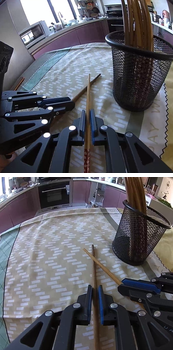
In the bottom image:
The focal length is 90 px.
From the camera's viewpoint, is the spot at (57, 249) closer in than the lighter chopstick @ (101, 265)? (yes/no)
No

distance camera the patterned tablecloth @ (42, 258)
Approx. 15.6 centimetres

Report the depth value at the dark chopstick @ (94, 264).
Approx. 15.1 centimetres

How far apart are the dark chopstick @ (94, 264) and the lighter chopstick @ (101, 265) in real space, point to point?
Approx. 1.3 centimetres

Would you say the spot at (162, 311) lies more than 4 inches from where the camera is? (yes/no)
No

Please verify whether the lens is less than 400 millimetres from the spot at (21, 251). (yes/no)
Yes

